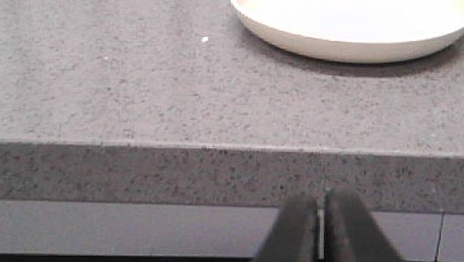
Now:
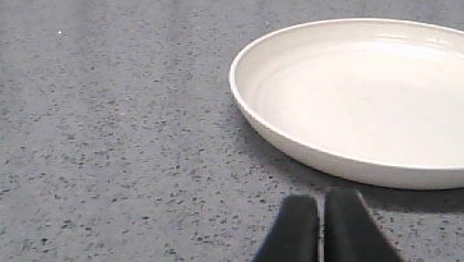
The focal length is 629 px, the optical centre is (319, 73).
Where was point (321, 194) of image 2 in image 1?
[298, 68]
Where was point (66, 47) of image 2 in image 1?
out of view
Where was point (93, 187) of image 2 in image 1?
[136, 63]
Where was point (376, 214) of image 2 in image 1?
[334, 77]
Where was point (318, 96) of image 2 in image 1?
[295, 14]
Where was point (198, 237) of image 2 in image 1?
[212, 87]
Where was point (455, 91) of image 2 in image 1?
[398, 11]
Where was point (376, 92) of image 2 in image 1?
[339, 12]
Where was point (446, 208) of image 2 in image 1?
[383, 75]
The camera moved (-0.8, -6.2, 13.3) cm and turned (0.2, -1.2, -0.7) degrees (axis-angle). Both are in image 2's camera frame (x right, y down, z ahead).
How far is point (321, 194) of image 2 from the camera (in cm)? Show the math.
Match in image 1: (298, 68)
Lens distortion: small
Corrected for the turn = (298, 68) rotated by (-0.2, 1.2, 0.7) degrees = (311, 70)
Disparity in y = 70 - 194 = -124 px
Pixels from centre = 70 - 73 = -3 px
Depth = (focal length * move down - pixels from centre * move ahead) / disparity = (629 * (-6.2) - (-3) * 13.3) / (-124) = (-3899.8 - (-39.9)) / (-124) = -3859.9 / (-124) = 31.1 cm
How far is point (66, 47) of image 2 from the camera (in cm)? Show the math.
Match in image 1: out of view, so can't triangulate
Depth: about 46.1 cm
